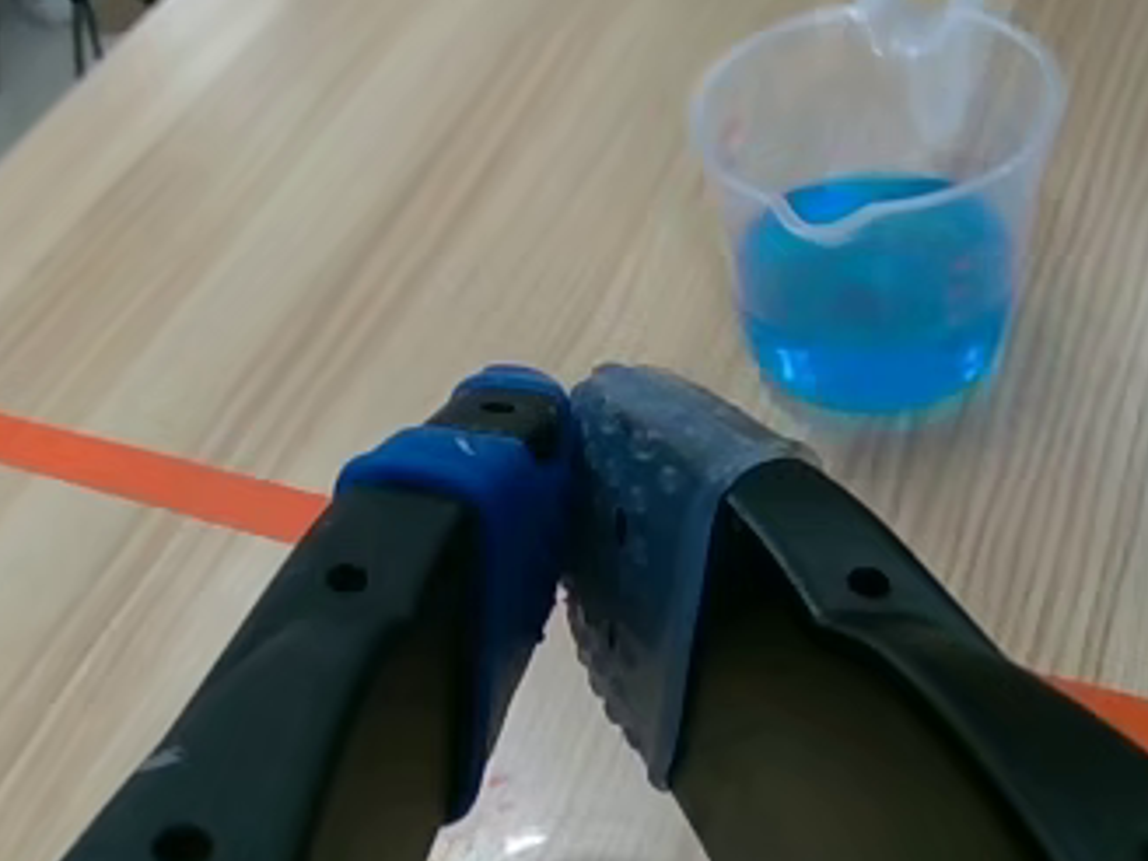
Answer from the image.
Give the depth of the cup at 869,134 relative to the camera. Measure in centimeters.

40.7

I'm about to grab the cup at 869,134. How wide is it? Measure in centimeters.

8.2

